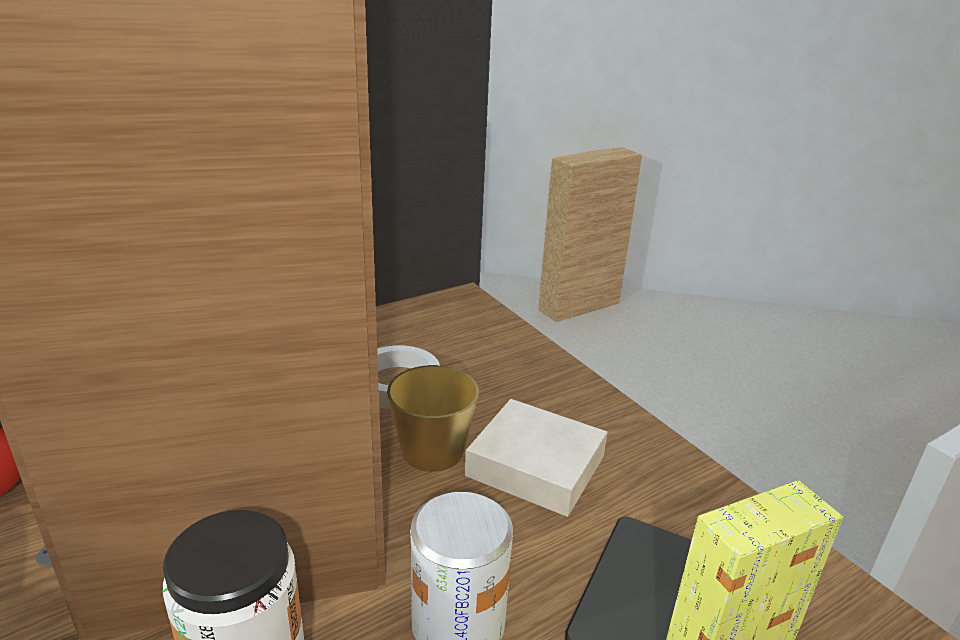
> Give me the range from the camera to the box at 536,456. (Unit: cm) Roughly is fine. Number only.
70
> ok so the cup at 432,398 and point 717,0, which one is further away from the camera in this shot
point 717,0
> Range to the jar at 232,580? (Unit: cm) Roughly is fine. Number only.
42
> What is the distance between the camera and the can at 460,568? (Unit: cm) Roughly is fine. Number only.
48
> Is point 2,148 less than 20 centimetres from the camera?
no
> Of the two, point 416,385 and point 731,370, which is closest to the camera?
point 416,385
